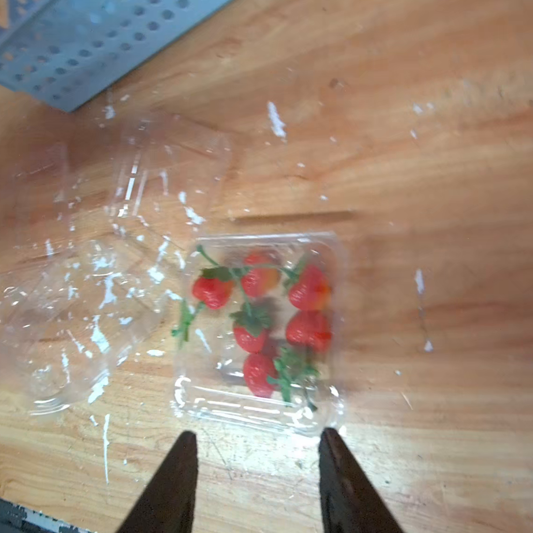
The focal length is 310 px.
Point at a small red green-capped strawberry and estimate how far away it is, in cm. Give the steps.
Location: (252, 320)
Opposite edges: (232, 323), (268, 332)
Span in pixels = √((268 − 232)² + (332 − 323)²) = 37 px
Actual span ≈ 2.6 cm
Depth = focal length × actual span ÷ span in pixels = 310 × 2.6 ÷ 37 = 21.8 cm
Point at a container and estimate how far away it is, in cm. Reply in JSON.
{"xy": [224, 387], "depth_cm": 21.6}
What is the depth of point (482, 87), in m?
0.169
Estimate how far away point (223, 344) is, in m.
0.218
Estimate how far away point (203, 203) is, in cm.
23.5
